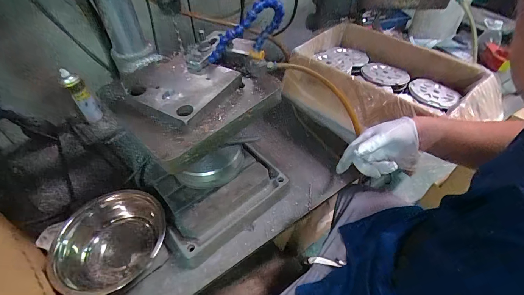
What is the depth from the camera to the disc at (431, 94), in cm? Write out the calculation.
Opposite edges: (409, 83), (456, 103)
True size across the view ≈ 14.1 cm
Apparent size = √((456 - 409)² + (103 - 83)²) = 51 px
Focal length ≈ 270 px
Depth = focal length · true size / apparent size = 270 · 14.1 / 51 = 74.6 cm
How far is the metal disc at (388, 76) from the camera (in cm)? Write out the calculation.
Opposite edges: (361, 68), (408, 82)
True size across the view ≈ 14.8 cm
Apparent size = √((408 - 361)² + (82 - 68)²) = 49 px
Depth = focal length · true size / apparent size = 270 · 14.8 / 49 = 81.6 cm
